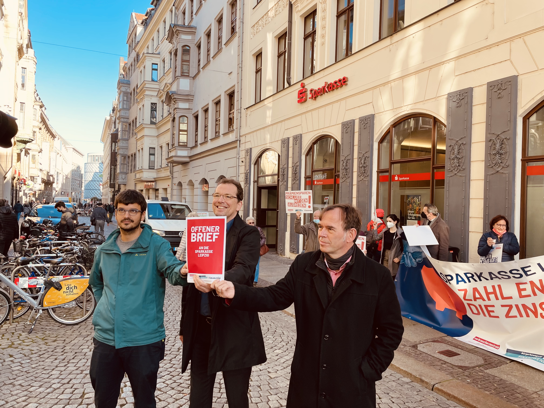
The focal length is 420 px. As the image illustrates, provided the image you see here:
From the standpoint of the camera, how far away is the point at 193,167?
25.2 metres

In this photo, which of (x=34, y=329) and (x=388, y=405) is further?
(x=34, y=329)

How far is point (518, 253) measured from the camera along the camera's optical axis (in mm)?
6473

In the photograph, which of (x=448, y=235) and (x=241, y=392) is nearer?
(x=241, y=392)

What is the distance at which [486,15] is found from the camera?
746cm

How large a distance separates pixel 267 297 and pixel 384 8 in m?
9.87

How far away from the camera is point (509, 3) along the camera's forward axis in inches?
276

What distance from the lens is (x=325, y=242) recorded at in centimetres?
235

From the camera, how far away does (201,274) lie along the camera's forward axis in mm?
2455

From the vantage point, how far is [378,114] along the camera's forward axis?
33.2 feet

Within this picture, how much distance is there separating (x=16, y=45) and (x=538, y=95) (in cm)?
4059

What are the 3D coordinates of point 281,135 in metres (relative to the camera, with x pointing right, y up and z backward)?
(0.34, 2.40, -14.65)

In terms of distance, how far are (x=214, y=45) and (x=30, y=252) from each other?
626 inches

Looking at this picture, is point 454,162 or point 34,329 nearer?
point 34,329

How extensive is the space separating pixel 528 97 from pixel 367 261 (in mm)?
5849

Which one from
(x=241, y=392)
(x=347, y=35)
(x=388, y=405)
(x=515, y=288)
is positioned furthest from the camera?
(x=347, y=35)

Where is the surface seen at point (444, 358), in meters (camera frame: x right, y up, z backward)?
(2.06, -1.85, -5.00)

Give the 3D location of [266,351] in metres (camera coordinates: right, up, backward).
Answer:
(-0.07, -1.87, -5.30)

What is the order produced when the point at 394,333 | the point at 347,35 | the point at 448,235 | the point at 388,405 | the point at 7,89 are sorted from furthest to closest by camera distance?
1. the point at 7,89
2. the point at 347,35
3. the point at 448,235
4. the point at 388,405
5. the point at 394,333

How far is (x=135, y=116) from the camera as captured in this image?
43.5 m

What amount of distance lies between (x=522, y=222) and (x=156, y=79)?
118 ft

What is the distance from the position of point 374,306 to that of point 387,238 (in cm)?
622

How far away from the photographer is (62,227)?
39.1ft
